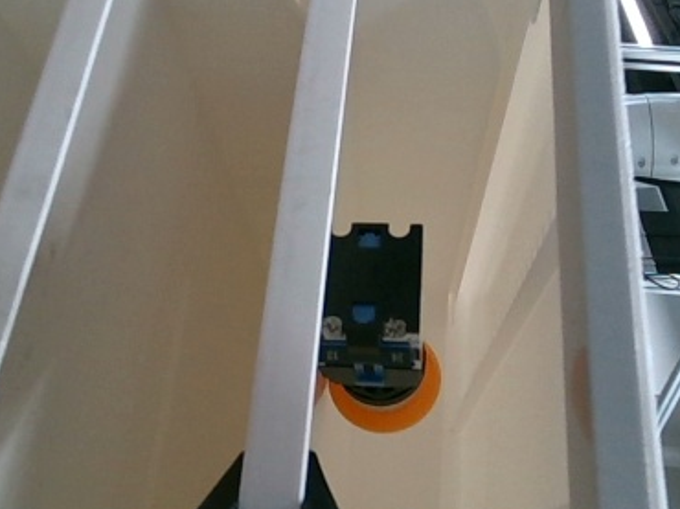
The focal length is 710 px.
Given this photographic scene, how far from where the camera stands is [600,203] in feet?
0.512

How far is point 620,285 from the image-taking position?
5.81 inches

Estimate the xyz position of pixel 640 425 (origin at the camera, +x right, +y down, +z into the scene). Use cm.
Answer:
(5.6, 3.2, 13.6)

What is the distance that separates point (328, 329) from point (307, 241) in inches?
2.11

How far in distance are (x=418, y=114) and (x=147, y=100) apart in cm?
9.8

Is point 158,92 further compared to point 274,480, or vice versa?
point 158,92

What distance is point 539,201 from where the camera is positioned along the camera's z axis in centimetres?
20.5

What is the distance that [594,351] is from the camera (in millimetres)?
143

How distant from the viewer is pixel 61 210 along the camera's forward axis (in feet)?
0.570

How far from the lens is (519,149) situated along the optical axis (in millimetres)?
239

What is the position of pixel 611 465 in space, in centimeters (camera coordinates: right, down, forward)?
(5.0, 3.9, 13.5)

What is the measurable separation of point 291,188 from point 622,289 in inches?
2.92

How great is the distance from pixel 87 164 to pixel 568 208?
0.398 ft

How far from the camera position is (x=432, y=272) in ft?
1.140

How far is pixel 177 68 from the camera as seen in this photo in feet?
0.766

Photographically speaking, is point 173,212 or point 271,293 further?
point 173,212

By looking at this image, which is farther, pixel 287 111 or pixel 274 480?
pixel 287 111
